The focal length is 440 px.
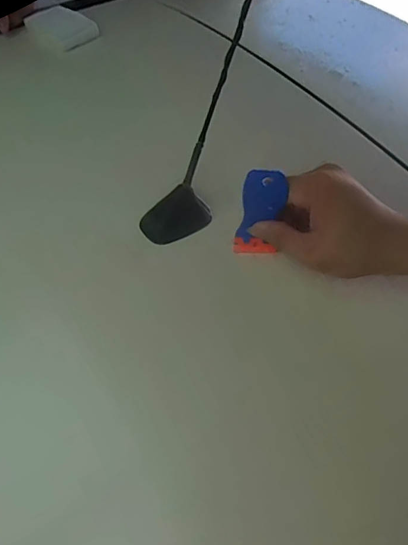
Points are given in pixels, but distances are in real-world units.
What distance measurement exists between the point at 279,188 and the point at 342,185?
4.8 centimetres

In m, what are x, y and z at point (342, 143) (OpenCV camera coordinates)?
(0.156, -0.146, 0.496)

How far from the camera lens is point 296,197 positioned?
1.150 ft

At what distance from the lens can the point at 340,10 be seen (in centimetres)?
66.9

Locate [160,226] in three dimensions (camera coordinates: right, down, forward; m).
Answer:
(-0.041, -0.044, 0.414)

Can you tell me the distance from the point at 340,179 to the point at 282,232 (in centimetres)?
6.2

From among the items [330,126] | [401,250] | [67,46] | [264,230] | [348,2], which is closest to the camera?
[401,250]

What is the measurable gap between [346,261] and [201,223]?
14.5 centimetres

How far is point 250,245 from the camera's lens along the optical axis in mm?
406

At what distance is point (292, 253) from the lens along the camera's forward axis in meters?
0.365

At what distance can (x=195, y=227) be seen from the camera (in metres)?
0.425

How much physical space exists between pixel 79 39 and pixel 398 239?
19.75 inches

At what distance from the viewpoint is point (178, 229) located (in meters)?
0.420

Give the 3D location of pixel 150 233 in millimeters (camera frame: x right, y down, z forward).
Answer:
(-51, -38, 418)

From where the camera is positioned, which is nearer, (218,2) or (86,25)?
(86,25)

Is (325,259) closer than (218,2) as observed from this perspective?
Yes

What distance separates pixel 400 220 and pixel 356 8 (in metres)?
0.507

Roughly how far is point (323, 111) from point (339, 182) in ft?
0.713

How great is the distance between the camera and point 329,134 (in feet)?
1.653

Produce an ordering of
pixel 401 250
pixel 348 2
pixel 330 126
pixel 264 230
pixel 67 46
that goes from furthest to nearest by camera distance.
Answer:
pixel 348 2, pixel 67 46, pixel 330 126, pixel 264 230, pixel 401 250

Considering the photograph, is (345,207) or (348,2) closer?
(345,207)

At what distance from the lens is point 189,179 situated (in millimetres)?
403

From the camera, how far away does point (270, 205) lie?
36.2 centimetres
